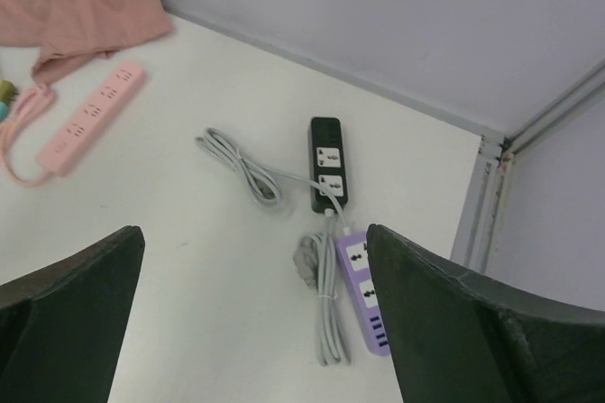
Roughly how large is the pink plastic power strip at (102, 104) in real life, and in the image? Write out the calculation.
True size ≈ 23.0 cm
Edge pixels: (47, 170), (137, 64)
Size in pixels = √((137 − 47)² + (170 − 64)²) = 139 px
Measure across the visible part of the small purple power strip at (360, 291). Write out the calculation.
True size ≈ 15.3 cm
Edge pixels: (349, 235), (374, 353)
Size in pixels = √((374 − 349)² + (353 − 235)²) = 121 px
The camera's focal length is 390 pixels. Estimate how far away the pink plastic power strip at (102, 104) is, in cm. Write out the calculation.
Depth = focal length × true size / size in pixels = 390 × 23.0 / 139 = 64.5 cm
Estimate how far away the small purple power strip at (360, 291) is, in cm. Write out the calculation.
Depth = focal length × true size / size in pixels = 390 × 15.3 / 121 = 49.3 cm
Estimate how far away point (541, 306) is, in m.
0.073
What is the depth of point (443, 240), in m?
0.584
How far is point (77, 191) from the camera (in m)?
0.594
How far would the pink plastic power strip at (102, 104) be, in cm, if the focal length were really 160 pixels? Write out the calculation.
Depth = focal length × true size / size in pixels = 160 × 23.0 / 139 = 26.5 cm
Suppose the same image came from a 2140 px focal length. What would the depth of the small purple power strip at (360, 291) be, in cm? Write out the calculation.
Depth = focal length × true size / size in pixels = 2140 × 15.3 / 121 = 270.6 cm
